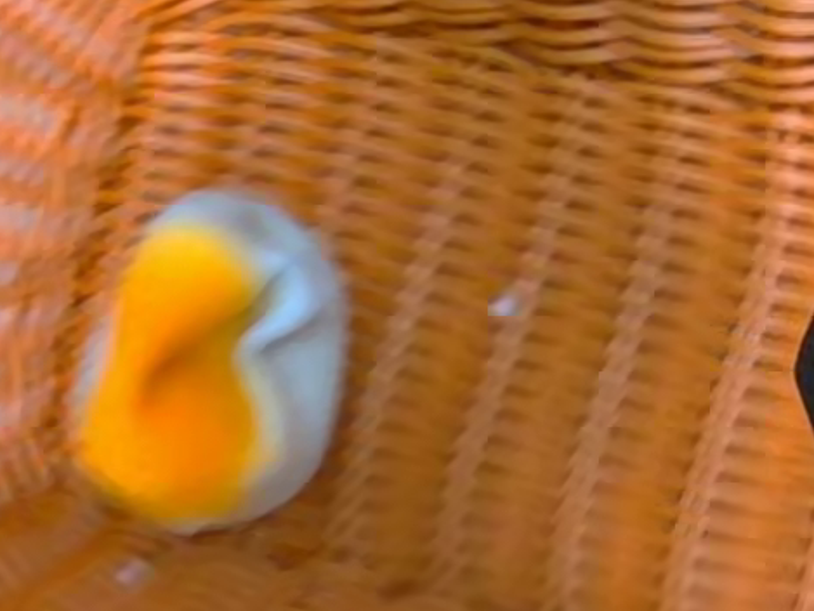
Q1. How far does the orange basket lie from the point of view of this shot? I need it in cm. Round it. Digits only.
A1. 23

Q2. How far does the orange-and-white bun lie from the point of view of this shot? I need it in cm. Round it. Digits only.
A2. 23

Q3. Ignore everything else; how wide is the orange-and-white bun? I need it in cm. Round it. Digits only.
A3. 5

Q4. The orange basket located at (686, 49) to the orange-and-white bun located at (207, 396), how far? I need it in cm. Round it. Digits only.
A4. 12

